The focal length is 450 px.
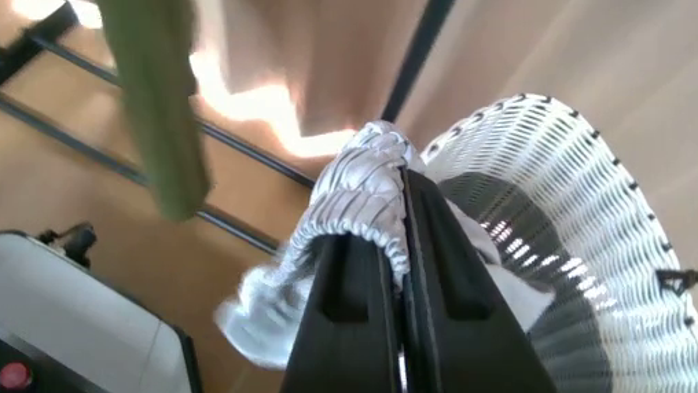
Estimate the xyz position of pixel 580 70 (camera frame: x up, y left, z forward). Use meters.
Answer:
(0.158, -0.291, 0.551)

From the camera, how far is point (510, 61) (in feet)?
1.912

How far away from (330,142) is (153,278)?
0.415 m

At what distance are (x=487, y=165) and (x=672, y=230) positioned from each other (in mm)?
349

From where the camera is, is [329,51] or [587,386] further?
[329,51]

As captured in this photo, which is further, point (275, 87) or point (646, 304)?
point (275, 87)

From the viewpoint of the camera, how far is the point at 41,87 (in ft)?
2.771

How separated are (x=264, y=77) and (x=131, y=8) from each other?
23.32 inches

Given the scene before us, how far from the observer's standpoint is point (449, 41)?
602 mm

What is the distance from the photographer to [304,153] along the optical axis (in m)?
0.885

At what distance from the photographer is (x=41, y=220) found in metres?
0.757

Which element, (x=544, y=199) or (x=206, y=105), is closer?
(x=544, y=199)

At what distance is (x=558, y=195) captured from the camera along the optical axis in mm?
574

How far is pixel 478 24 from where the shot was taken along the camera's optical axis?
0.565m

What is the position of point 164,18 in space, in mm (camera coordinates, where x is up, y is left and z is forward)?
(131, 136, 328)

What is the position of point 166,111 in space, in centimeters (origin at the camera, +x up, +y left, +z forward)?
(7.3, 15.8, 38.8)

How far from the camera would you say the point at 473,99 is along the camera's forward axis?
670 millimetres

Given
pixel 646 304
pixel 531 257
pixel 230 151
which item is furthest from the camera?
pixel 230 151

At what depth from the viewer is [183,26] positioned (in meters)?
0.358

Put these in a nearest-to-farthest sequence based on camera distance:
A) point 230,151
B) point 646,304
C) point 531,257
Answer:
point 646,304
point 531,257
point 230,151

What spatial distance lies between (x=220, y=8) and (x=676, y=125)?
0.702 meters

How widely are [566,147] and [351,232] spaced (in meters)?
0.516

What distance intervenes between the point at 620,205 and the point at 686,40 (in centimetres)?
19.3
